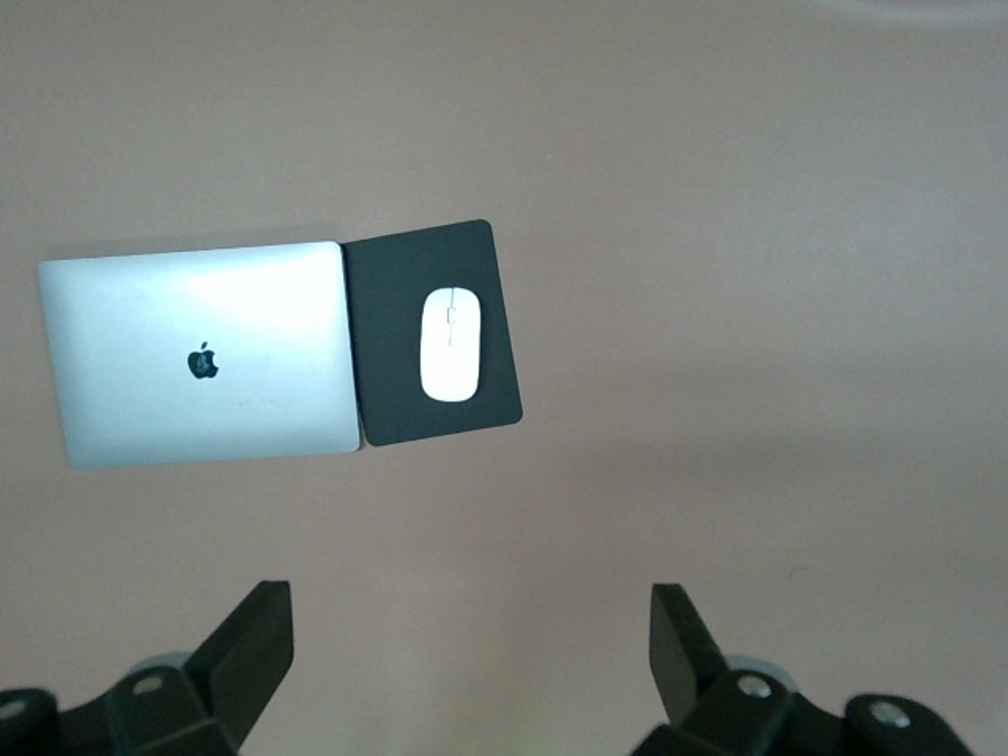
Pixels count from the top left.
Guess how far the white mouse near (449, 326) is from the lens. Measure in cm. Approx. 59.8 cm
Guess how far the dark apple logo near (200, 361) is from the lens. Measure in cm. Approx. 60.9 cm
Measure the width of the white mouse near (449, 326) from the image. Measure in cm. Approx. 5.7 cm
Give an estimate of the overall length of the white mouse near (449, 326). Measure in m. Approx. 0.111 m
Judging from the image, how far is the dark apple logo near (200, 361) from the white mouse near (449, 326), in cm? Approx. 25.3 cm
